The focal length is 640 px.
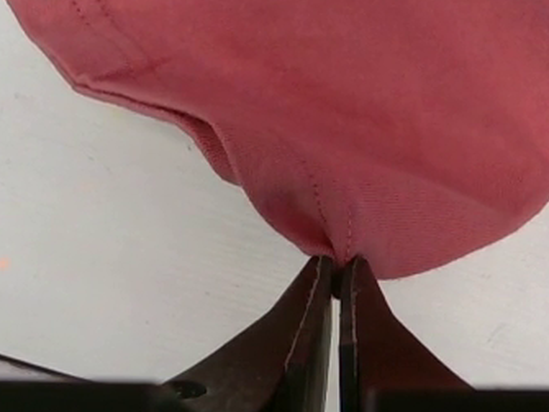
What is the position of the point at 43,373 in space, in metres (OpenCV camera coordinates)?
(-0.109, 0.080, 0.325)

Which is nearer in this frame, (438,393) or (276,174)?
(438,393)

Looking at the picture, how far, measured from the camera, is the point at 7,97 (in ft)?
0.86

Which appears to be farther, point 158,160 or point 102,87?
point 158,160

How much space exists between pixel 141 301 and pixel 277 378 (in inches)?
8.74

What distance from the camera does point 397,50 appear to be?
0.21 meters

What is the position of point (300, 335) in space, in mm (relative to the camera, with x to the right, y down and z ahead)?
(4, 19, 97)

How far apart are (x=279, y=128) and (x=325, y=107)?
0.69 inches

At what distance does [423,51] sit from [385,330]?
135 mm

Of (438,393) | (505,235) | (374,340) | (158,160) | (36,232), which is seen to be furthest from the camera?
(36,232)

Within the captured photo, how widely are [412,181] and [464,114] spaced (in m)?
0.03

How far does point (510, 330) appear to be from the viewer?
0.26m

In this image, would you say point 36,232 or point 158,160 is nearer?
point 158,160

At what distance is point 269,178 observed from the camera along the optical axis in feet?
0.67

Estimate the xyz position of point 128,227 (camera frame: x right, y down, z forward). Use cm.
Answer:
(-5.9, 0.9, 27.7)

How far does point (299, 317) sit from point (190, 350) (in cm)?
20.6

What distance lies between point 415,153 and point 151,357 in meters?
0.17

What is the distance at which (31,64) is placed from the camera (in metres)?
0.25

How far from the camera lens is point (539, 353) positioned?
26.4 cm

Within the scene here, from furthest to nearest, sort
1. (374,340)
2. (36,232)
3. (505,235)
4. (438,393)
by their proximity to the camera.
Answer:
(36,232), (505,235), (374,340), (438,393)

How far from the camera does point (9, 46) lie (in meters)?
0.25

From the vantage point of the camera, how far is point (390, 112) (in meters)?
0.21

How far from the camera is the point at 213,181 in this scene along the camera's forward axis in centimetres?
25.9
